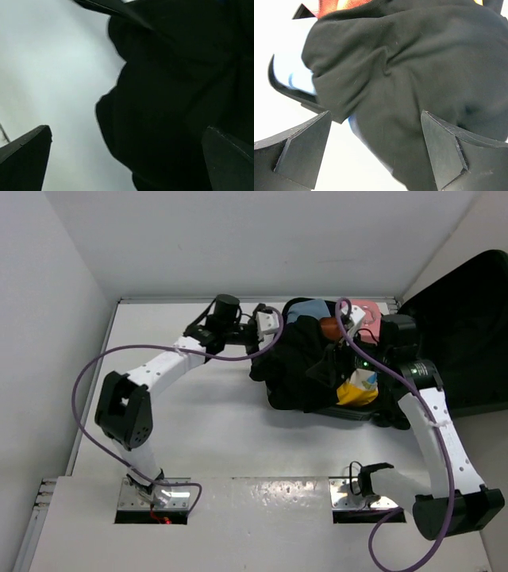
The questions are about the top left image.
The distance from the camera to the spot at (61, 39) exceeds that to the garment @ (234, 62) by 27.7 centimeters.
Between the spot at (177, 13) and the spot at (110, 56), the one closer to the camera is the spot at (177, 13).
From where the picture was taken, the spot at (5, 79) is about 53.5 centimeters away.
